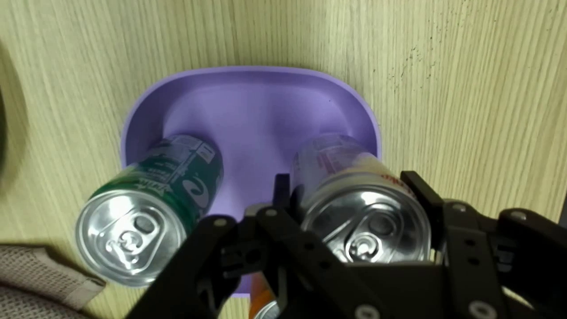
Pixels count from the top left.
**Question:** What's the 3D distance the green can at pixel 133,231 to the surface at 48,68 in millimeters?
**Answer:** Best guess: 158 mm.

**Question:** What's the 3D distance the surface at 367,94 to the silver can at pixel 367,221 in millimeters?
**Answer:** Best guess: 137 mm.

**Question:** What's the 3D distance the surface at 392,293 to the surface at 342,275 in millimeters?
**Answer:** Best guess: 15 mm.

